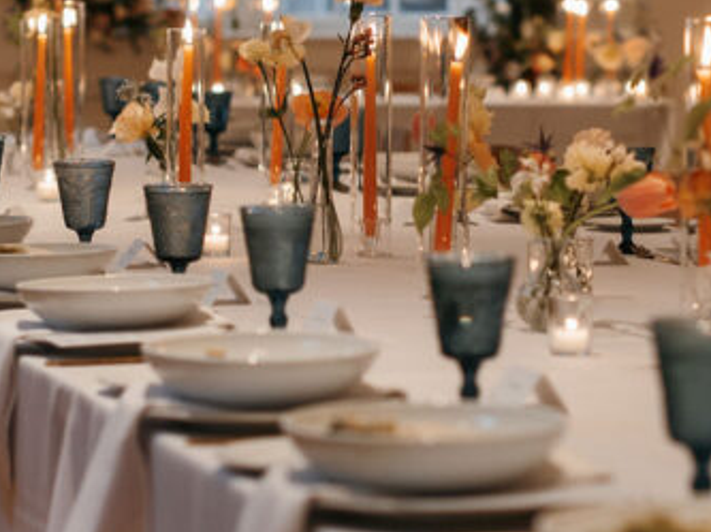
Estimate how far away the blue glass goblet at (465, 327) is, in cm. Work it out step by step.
Edges: (471, 256), (466, 400)
Real span ≈ 14.6 cm
Span in the image = √((471 − 466)² + (400 − 256)²) = 144 px
Focal length ≈ 2640 px
Distance from the camera = focal length × real span ÷ span in the image = 2640 × 14.6 ÷ 144 = 267.7 cm
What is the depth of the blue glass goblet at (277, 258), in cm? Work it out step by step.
Edges: (277, 202), (284, 328)
Real span ≈ 15.3 cm
Span in the image = √((284 − 277)² + (328 − 202)²) = 126 px
Distance from the camera = focal length × real span ÷ span in the image = 2640 × 15.3 ÷ 126 = 320.6 cm
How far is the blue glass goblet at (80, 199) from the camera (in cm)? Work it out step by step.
Edges: (83, 157), (83, 243)
Real span ≈ 14.0 cm
Span in the image = 243 − 157 = 86 px
Distance from the camera = focal length × real span ÷ span in the image = 2640 × 14.0 ÷ 86 = 429.8 cm
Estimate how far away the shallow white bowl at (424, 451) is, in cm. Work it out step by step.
Edges: (283, 430), (560, 441)
Real span ≈ 24.1 cm
Span in the image = √((560 − 283)² + (441 − 430)²) = 277 px
Distance from the camera = focal length × real span ÷ span in the image = 2640 × 24.1 ÷ 277 = 229.7 cm
